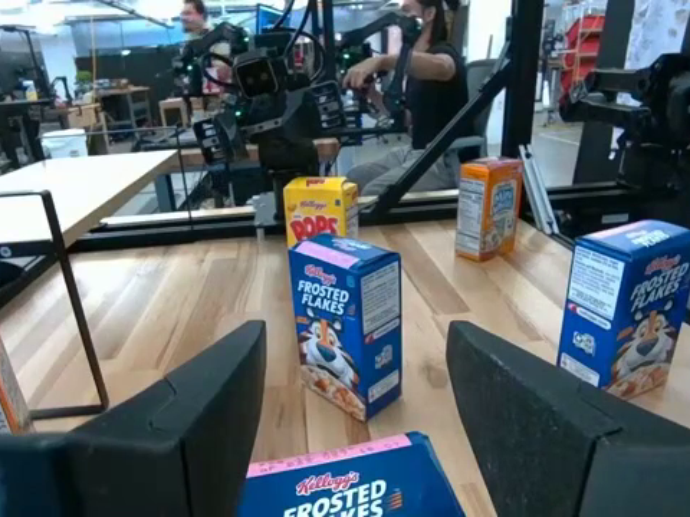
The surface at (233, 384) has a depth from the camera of 0.08 m.
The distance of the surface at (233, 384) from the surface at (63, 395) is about 0.39 m.
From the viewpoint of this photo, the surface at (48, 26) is 3.67 m away.
